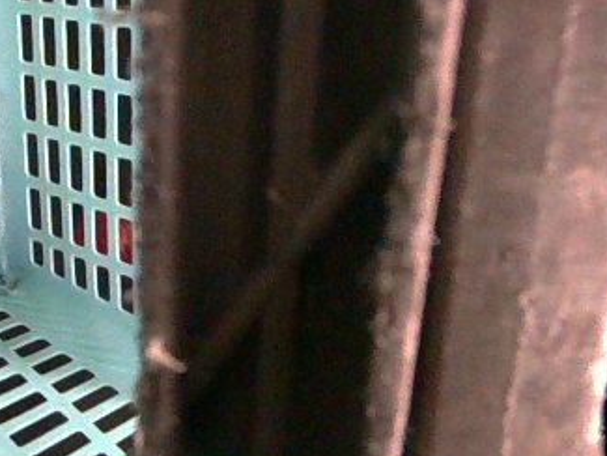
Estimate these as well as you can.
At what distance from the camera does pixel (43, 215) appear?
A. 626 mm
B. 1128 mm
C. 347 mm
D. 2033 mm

C.

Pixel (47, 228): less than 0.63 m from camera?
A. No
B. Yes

B.

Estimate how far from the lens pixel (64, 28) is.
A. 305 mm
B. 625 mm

A.

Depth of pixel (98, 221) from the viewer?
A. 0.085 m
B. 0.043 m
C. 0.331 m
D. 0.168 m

C.

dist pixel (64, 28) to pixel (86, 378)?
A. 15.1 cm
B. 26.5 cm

A.

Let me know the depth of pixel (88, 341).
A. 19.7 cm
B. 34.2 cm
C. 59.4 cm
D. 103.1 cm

B.

